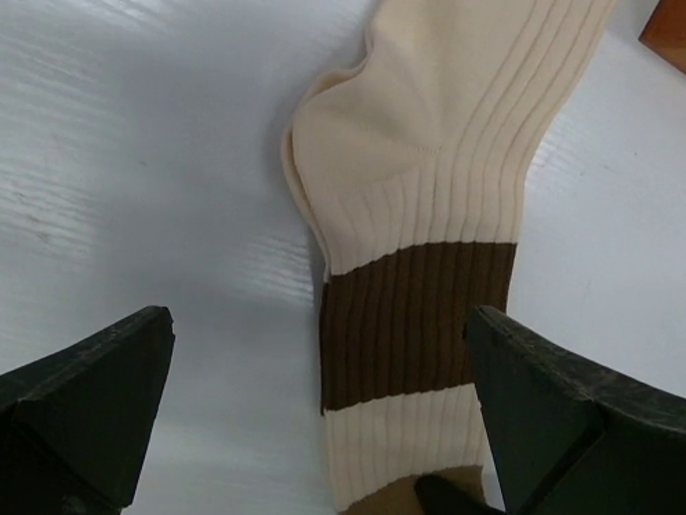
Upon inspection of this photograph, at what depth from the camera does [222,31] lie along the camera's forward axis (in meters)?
0.16

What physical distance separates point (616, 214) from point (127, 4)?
0.20 metres

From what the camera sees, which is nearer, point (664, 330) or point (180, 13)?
point (180, 13)

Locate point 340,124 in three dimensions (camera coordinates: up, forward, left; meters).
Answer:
(0.044, 0.178, 0.001)

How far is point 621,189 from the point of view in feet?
0.73

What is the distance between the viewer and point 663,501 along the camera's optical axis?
2.44 inches

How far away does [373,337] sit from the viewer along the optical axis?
208 mm

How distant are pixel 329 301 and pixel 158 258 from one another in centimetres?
6.2

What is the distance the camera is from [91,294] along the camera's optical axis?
0.591ft

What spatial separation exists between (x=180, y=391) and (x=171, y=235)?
6.2 cm

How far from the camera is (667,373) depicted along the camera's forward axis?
26.9 cm

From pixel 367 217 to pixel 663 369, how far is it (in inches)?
7.18

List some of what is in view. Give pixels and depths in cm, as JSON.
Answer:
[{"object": "sock", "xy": [439, 153], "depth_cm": 19.3}]

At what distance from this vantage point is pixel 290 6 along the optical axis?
16.5 centimetres

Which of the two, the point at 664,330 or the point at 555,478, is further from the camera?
the point at 664,330

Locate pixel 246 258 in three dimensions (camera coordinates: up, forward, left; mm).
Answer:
(0, 190, 34)

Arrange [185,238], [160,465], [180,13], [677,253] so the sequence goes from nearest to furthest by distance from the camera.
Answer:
[180,13], [185,238], [160,465], [677,253]

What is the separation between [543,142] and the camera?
205 mm
